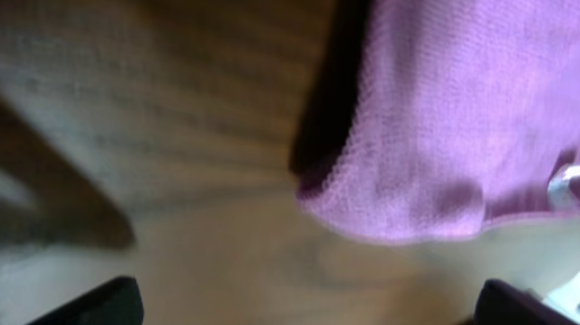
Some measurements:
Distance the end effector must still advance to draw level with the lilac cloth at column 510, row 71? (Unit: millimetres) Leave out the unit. 87
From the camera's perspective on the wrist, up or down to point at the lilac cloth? up
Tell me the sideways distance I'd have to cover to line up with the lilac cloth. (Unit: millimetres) right by 89
